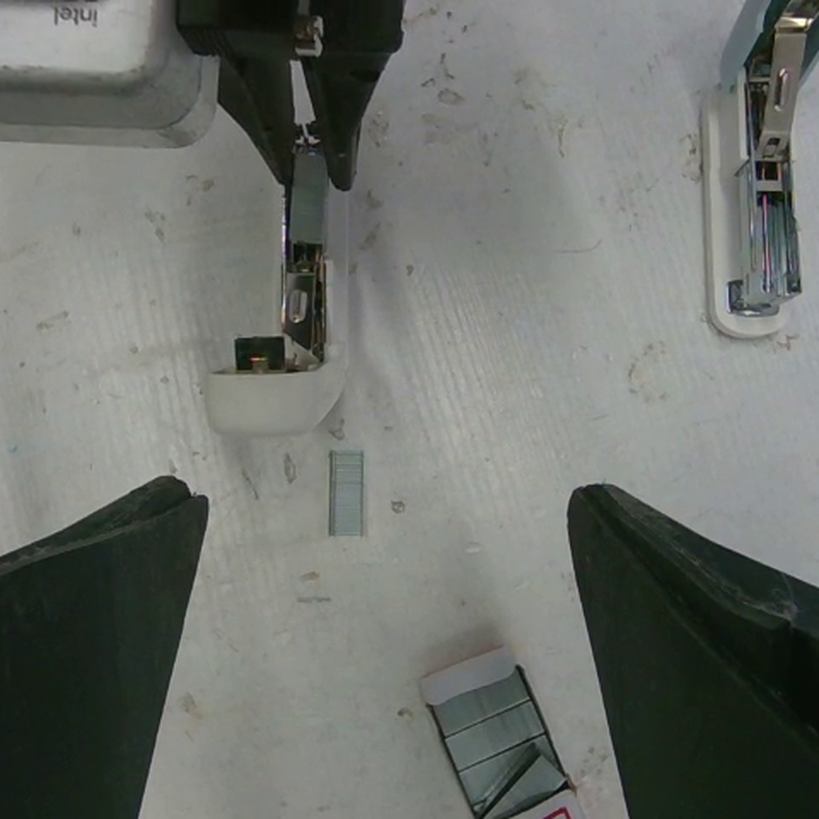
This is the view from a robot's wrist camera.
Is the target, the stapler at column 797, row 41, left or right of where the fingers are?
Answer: right
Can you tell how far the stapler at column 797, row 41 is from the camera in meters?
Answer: 0.260
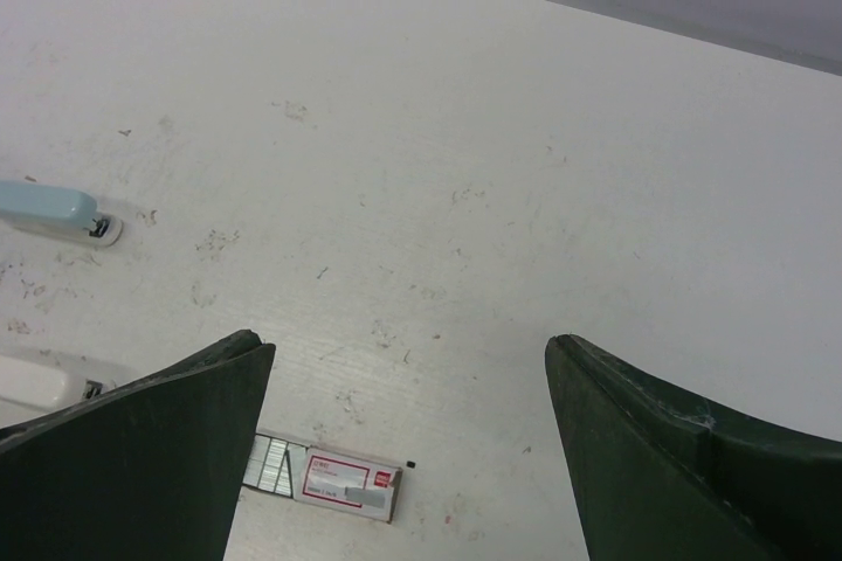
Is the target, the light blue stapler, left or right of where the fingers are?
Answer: left
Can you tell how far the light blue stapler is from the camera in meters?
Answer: 0.392
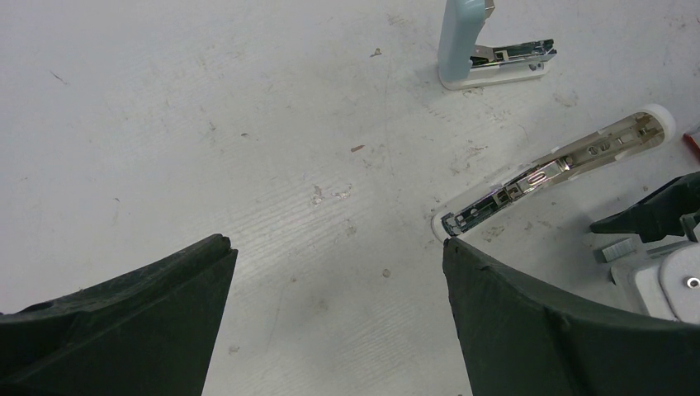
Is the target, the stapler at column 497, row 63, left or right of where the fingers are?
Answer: right
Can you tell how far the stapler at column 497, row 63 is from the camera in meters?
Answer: 0.306
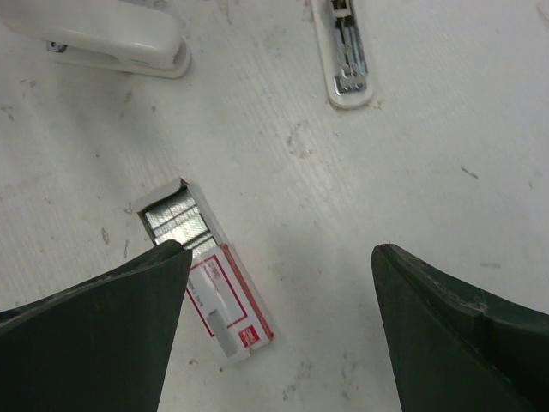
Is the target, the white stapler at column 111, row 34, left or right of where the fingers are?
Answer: left
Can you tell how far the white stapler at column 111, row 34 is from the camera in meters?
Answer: 0.220
